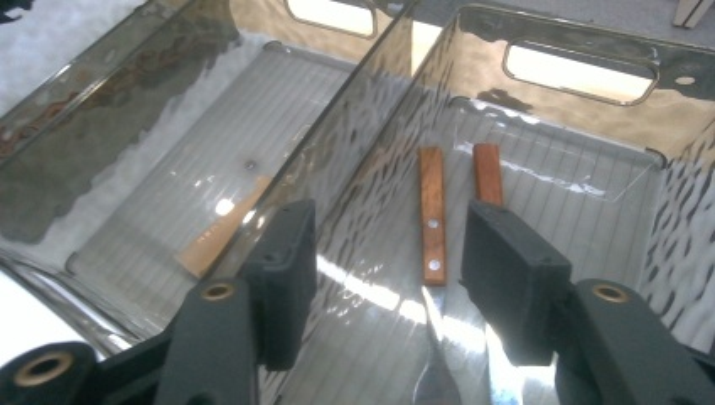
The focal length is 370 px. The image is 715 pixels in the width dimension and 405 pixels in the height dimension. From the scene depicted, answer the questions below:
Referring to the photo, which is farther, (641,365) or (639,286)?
(639,286)

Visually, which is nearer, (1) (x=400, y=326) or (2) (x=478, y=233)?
(2) (x=478, y=233)

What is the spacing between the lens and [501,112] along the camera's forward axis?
278 millimetres

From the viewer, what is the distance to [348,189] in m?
0.17

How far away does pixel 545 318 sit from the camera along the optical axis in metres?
0.07

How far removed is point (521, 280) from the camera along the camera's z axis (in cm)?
7.2

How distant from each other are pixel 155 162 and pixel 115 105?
55mm

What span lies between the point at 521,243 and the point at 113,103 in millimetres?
269

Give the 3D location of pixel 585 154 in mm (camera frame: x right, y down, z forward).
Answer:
(158, -33, 252)

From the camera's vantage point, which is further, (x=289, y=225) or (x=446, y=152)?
(x=446, y=152)

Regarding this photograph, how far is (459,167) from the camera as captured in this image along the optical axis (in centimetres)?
25.8

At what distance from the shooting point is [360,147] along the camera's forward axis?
253 mm

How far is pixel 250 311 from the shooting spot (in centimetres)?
6.5

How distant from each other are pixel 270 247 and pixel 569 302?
0.197 feet

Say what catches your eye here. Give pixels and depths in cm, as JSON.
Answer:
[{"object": "wooden-handled cutlery", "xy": [434, 213], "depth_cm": 22.6}]

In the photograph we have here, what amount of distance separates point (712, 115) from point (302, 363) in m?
0.27

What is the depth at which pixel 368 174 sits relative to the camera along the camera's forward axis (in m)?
0.19

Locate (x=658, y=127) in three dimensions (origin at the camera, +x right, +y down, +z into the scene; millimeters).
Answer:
(189, -47, 228)
